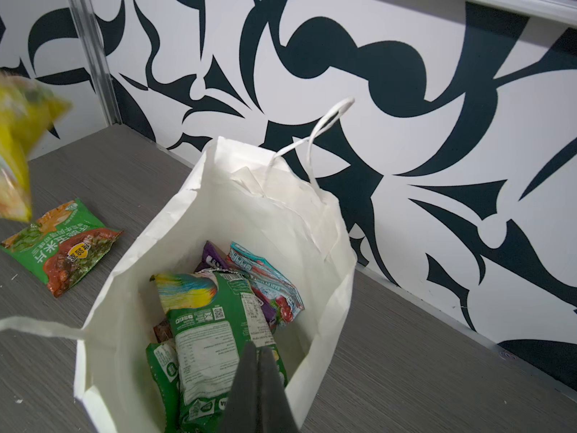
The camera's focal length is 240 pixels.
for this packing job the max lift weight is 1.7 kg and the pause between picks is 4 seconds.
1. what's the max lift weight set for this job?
1.7 kg
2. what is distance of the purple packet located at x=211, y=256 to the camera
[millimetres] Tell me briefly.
Roughly 305 millimeters.
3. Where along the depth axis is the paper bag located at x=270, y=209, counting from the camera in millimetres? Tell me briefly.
265 millimeters or so.
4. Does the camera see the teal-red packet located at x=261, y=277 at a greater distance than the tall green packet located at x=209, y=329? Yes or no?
Yes
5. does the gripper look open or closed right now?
it looks closed
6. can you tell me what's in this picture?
an open white paper bag with several colorful snack packets inside sits on a dark grey wood-look surface, with more packets to its left and a black and white patterned wall behind it.
